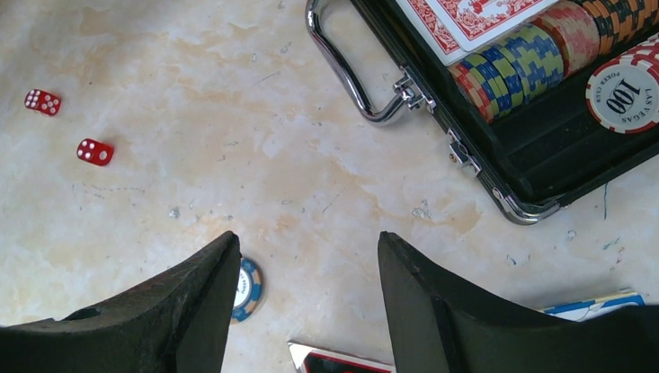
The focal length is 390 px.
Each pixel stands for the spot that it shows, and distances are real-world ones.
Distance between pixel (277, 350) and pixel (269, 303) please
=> ~0.029 metres
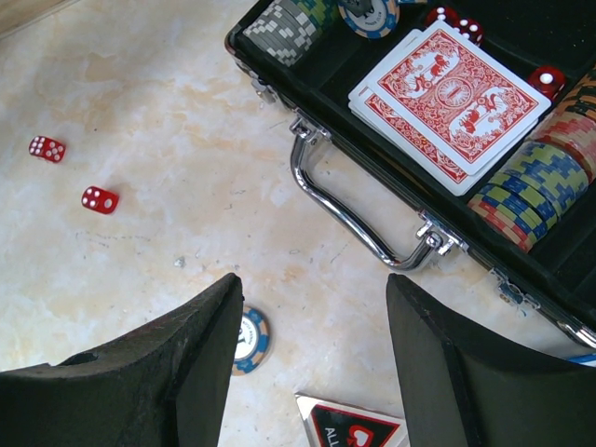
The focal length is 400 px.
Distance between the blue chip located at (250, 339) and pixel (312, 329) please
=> ~0.039 metres
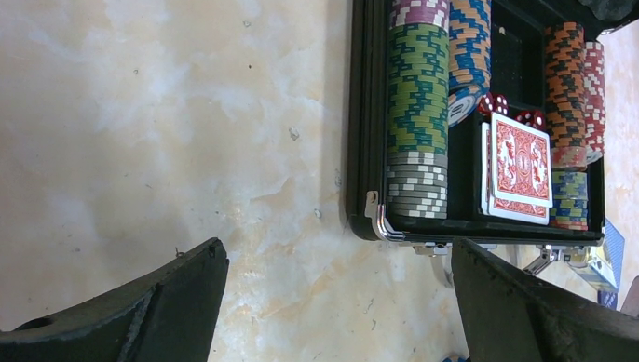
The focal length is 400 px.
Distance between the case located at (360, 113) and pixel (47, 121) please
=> ~0.150 metres
